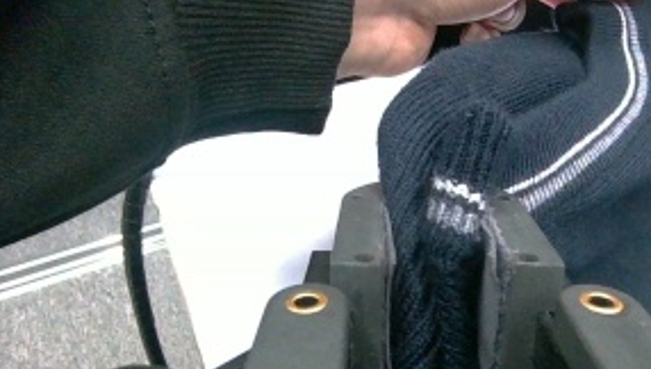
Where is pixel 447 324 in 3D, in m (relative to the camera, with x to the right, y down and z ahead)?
(0.025, 0.028, 0.096)

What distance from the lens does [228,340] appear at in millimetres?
206

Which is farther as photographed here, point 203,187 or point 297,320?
point 203,187

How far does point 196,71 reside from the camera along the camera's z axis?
0.139 meters

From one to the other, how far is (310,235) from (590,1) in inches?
6.55

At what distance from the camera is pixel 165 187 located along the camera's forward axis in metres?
0.277

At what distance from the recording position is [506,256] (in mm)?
82

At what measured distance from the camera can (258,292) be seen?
0.730 ft

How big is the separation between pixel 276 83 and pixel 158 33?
0.038 meters

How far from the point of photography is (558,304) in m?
0.071

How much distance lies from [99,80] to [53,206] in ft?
0.118

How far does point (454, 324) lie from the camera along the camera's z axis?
0.096 m

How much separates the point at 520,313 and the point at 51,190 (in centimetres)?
11.6

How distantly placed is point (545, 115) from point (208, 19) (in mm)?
98

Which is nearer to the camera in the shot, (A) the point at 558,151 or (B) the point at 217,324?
(A) the point at 558,151

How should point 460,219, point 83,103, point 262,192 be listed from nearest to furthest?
1. point 460,219
2. point 83,103
3. point 262,192

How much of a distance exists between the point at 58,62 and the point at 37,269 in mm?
1185

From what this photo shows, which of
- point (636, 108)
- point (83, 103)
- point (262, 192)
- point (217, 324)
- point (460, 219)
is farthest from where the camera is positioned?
point (262, 192)

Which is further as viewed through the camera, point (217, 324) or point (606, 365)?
point (217, 324)

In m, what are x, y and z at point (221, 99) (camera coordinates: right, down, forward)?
(-0.029, -0.025, 0.150)

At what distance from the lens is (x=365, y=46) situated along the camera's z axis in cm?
17.8

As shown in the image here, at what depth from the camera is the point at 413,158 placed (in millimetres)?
111

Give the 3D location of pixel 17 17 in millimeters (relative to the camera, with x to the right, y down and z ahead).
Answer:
(-65, -35, 116)
